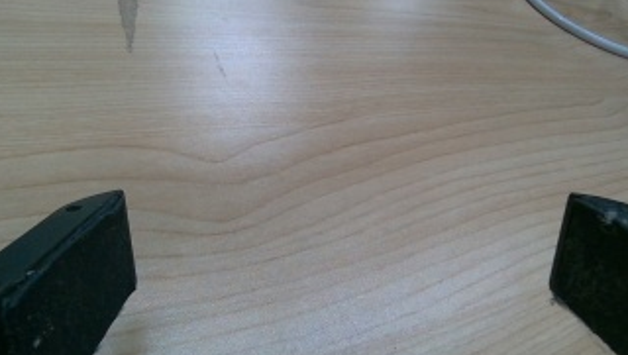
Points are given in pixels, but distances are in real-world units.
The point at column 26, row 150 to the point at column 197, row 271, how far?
6.9 centimetres
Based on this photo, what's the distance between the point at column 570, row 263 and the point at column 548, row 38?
24.3 centimetres
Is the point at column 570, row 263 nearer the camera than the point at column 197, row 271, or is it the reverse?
the point at column 570, row 263
